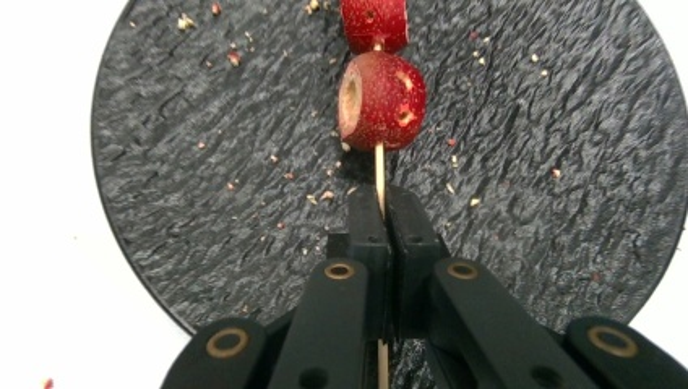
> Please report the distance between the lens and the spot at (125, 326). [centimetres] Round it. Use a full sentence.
From the lens, the spot at (125, 326) is about 12 centimetres away.
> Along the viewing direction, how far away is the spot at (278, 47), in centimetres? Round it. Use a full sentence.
The spot at (278, 47) appears at a camera distance of 14 centimetres.
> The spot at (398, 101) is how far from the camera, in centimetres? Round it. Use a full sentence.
Seen from the camera, the spot at (398, 101) lies at a depth of 9 centimetres.
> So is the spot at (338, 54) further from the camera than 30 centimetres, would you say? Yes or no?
no
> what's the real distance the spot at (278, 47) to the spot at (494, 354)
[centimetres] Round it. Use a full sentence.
A straight line from the spot at (278, 47) to the spot at (494, 354) would be 13 centimetres long.
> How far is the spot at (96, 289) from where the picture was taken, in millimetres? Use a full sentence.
The range from the camera to the spot at (96, 289) is 122 millimetres.
